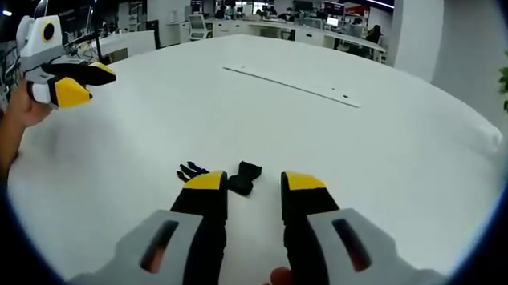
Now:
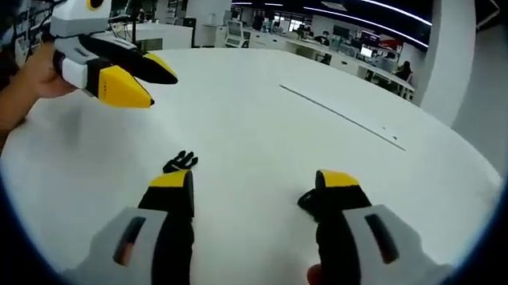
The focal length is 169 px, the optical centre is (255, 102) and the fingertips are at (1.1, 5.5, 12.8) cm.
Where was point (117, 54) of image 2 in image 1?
[69, 69]
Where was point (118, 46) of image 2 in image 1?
[70, 63]
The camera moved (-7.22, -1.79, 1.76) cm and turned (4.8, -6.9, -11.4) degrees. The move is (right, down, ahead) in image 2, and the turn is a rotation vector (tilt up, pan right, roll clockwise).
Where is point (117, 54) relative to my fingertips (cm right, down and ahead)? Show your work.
Match in image 1: (69, 69)
Lens distortion: too large to triangulate
Estimated depth ≈ 13.6 cm
Right of the camera ≈ -15.4 cm
Down from the camera ≈ -5.4 cm
From the fingertips = (right, down, depth) − fingertips = (-15.4, -5.4, 13.6) − (1.1, 5.5, 12.8) = (-16.5, -10.9, 0.8) cm
Would closing now pinch that exact spot? no
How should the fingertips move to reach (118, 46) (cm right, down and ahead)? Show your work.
Match in image 1: (70, 63)
Lens distortion: too large to triangulate
Estimated depth ≈ 13.4 cm
Right of the camera ≈ -15.3 cm
Down from the camera ≈ -6.3 cm
From the fingertips = (right, down, depth) − fingertips = (-15.3, -6.3, 13.4) − (1.1, 5.5, 12.8) = (-16.4, -11.8, 0.6) cm
Would closing now pinch that exact spot? no
